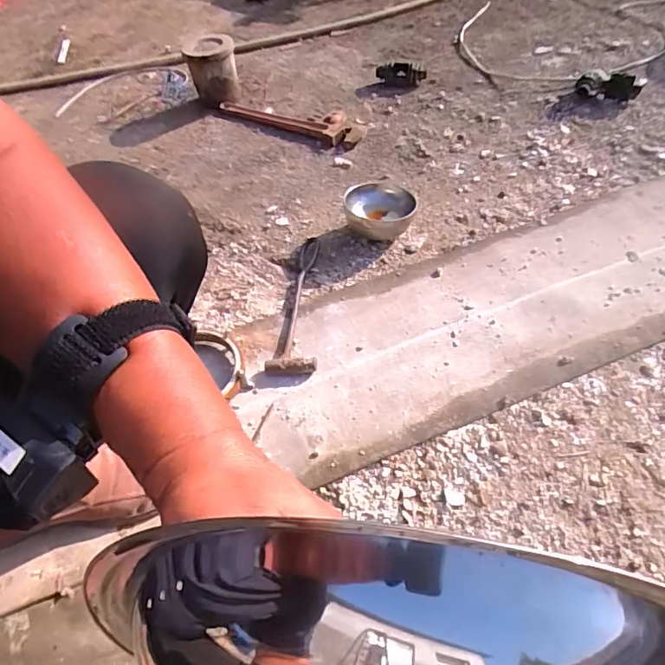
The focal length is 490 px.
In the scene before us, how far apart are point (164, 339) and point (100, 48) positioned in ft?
6.532

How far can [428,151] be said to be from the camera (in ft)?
3.412

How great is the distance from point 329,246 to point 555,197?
41.8 centimetres

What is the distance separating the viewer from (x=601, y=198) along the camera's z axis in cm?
85.2

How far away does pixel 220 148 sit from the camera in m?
1.201

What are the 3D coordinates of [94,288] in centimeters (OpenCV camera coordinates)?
(-12.1, -2.2, 24.7)

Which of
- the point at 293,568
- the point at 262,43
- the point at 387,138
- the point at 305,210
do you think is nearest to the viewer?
the point at 293,568

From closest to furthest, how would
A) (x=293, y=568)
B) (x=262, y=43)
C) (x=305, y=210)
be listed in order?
(x=293, y=568) → (x=305, y=210) → (x=262, y=43)

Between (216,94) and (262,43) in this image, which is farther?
(262,43)

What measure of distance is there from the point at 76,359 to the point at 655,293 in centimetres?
77.1

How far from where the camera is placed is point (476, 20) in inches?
51.18

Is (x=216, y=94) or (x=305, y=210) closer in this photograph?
(x=305, y=210)

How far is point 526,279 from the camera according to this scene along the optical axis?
0.776 m

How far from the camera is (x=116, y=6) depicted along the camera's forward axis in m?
2.091

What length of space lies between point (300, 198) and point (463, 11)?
2.606ft

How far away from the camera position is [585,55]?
3.697ft

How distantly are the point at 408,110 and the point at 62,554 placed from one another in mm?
1105

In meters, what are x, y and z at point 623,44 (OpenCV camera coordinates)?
(0.666, -0.658, 1.113)

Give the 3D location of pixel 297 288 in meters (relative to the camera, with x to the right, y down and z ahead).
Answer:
(-0.060, -0.075, 0.833)

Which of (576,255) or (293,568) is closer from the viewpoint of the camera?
(293,568)

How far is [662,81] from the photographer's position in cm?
101.2

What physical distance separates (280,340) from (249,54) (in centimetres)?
120.4

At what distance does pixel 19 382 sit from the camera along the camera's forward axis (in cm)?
28.0
